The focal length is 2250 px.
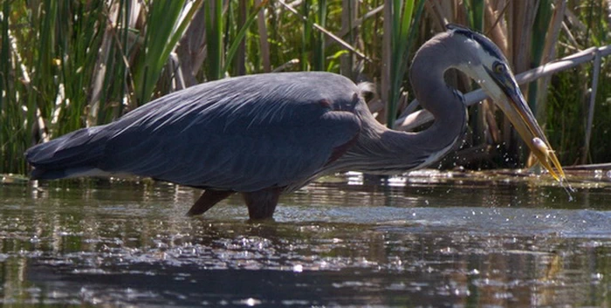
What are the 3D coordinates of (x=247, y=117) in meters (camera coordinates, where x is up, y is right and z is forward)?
(0.18, -0.29, 11.37)

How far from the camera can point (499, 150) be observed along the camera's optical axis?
1606cm

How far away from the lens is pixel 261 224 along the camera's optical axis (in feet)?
35.0

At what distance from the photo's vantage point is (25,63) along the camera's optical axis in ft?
50.2

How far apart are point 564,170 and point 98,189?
11.5 ft

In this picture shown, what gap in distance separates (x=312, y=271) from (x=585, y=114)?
867 centimetres

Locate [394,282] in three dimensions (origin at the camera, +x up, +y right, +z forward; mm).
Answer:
(-416, 290, 7305)

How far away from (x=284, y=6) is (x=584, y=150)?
2.38 meters

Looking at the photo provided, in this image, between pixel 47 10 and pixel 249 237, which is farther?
pixel 47 10

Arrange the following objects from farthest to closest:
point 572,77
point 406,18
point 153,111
point 572,77 → point 406,18 → point 153,111

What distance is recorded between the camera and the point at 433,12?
15641 mm

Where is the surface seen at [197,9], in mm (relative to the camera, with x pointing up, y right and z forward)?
(919, -684, 14289)

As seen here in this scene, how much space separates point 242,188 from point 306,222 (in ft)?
2.09

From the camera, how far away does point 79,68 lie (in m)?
13.7

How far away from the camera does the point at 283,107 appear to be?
11.3 m

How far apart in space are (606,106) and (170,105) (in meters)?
5.59

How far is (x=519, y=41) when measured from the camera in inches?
617

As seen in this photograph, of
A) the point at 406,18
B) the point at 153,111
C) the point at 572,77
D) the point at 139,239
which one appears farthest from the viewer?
the point at 572,77

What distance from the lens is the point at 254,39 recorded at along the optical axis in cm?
1767

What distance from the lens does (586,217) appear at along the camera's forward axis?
11070 mm

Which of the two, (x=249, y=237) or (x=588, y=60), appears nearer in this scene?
(x=249, y=237)

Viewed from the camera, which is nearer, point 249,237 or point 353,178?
point 249,237

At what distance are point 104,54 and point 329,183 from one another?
73.3 inches
